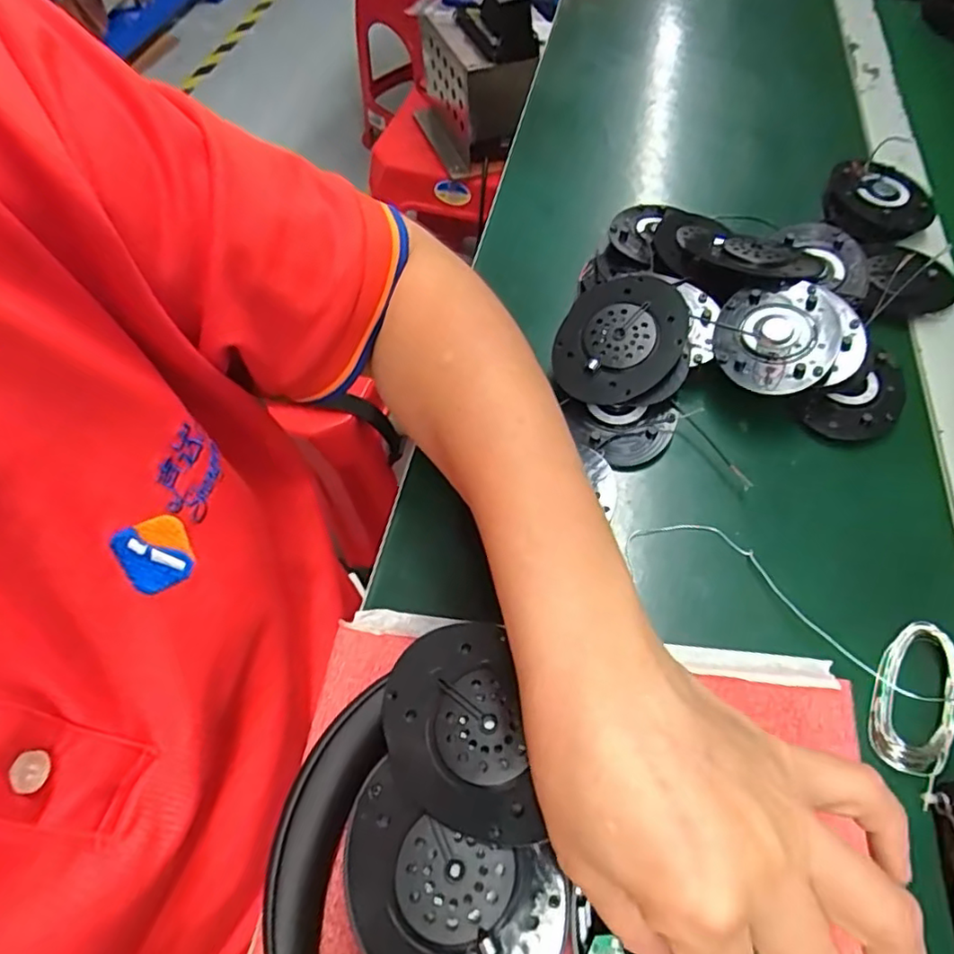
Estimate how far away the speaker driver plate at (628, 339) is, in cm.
36.0
